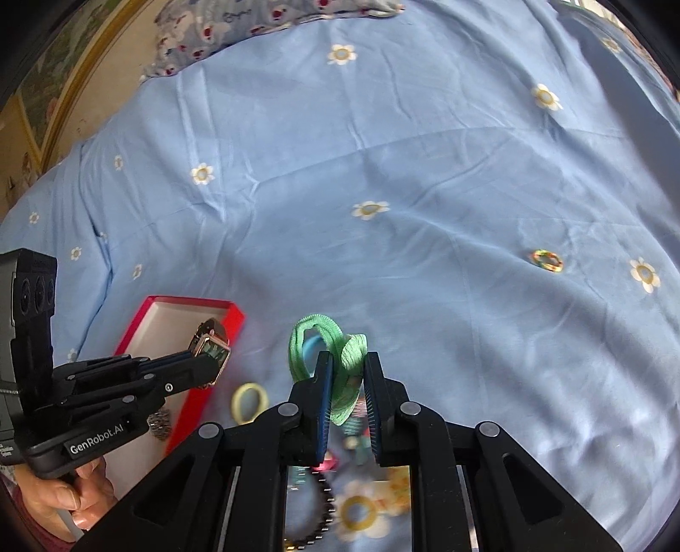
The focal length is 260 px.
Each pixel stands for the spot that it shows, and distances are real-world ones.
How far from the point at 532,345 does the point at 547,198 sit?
20.3 centimetres

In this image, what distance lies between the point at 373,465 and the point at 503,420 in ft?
0.288

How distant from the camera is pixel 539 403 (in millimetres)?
119

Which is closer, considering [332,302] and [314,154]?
[332,302]

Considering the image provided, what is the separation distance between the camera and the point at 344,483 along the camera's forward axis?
0.138 m

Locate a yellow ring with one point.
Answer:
(250, 403)

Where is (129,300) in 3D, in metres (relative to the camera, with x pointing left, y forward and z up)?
(0.482, 0.439, -0.021)

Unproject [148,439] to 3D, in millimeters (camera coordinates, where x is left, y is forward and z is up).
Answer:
(219, 194, -166)

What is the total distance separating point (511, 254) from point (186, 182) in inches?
20.71

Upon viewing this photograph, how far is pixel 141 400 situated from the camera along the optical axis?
0.089m

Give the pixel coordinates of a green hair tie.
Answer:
(340, 361)

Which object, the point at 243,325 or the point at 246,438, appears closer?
the point at 246,438

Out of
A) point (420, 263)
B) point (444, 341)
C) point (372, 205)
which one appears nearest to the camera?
point (444, 341)

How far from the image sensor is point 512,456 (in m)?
0.052

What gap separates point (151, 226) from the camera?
0.472 m

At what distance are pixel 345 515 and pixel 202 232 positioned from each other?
1.584ft

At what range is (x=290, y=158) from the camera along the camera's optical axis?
37.9cm

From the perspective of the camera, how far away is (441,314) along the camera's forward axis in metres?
0.184

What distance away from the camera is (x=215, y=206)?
41.8 centimetres
